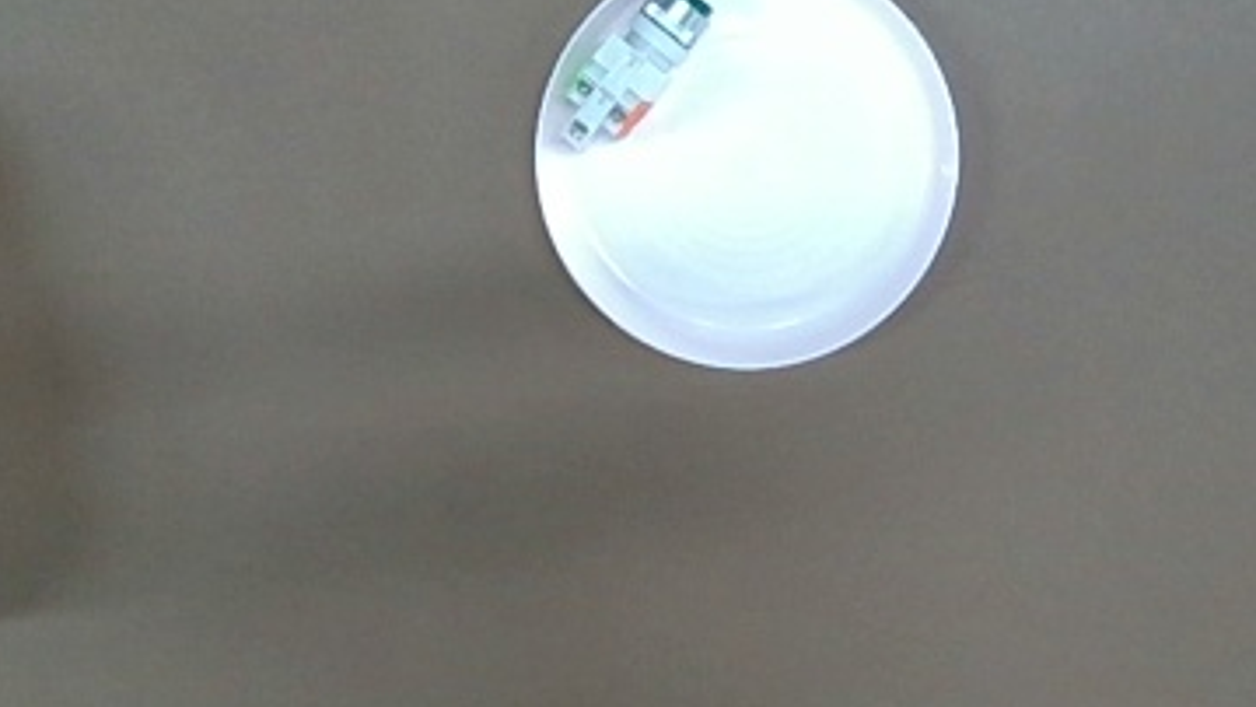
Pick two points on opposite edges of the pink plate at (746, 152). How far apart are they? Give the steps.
Actual size ≈ 18.5 cm
Opposite edges: (537, 157), (960, 157)
Size in the image = 960 − 537 = 423 px
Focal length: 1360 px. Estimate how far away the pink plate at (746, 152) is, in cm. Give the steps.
Distance = focal length × actual size / size in the image = 1360 × 18.5 / 423 = 59.5 cm
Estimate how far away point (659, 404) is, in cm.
62.6
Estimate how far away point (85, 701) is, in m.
0.663
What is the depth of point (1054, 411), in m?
0.616
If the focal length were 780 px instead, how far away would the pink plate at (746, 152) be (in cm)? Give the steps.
Distance = focal length × actual size / size in the image = 780 × 18.5 / 423 = 34.1 cm
